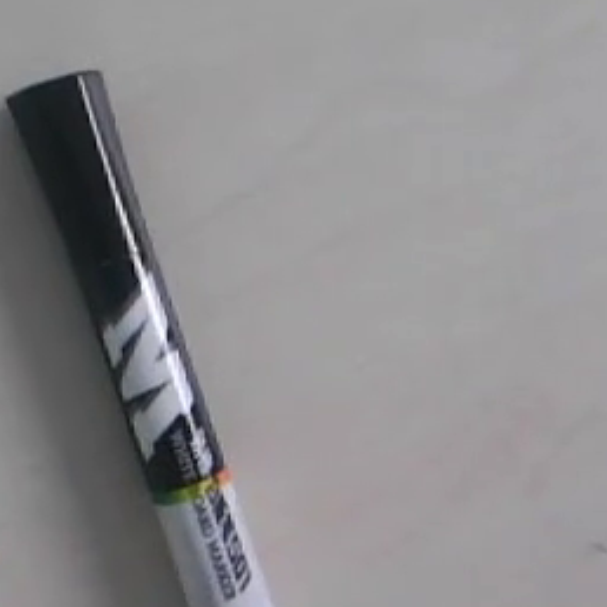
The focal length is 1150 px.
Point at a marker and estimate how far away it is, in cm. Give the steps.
Location: (182, 448)
Edges: (141, 464), (217, 438)
Apparent size = √((217 - 141)² + (464 - 438)²) = 80 px
Real size ≈ 1.5 cm
Distance = focal length · real size / apparent size = 1150 · 1.5 / 80 = 21.6 cm
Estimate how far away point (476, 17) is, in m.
0.219
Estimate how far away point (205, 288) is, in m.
0.217
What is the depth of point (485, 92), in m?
0.222
